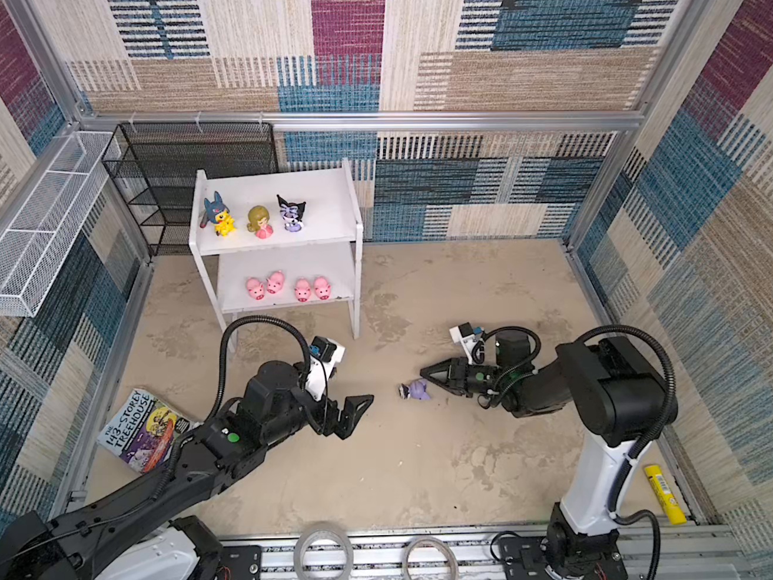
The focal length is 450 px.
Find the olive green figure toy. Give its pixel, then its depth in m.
(258, 224), 0.762 m
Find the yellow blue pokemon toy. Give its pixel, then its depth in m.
(216, 214), 0.751 m
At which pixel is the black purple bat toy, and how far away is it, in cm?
(291, 212), 74.9 cm
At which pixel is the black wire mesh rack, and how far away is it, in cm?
(161, 164), 105.8 cm
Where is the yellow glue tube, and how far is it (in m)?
(667, 496), 0.798 m
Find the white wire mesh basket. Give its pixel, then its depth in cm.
(17, 276), 72.1 cm
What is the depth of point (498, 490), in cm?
83.0
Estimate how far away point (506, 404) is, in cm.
79.5
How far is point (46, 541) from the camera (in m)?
0.422
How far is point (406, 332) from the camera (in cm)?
105.4
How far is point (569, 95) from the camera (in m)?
0.955
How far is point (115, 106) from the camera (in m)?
0.946
